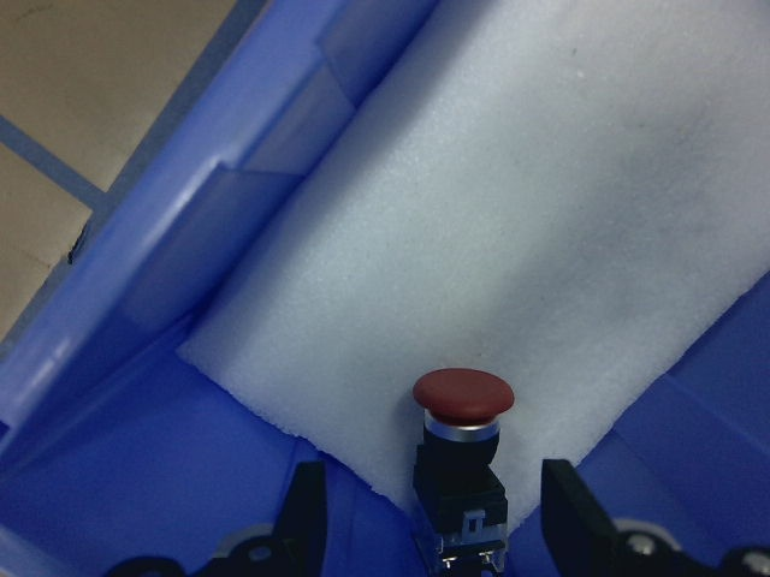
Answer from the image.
[request] Determine the axial distance between the fingertips and the red button at 461,397.
[reply] about 5.0 centimeters
[request] Should the TCP slide left or right to align with the red button at 461,397?
[reply] right
[request] Vertically, in the gripper's view, how far is the red button at 461,397 from the jaws' center line?
[reply] up by 1.2 centimeters
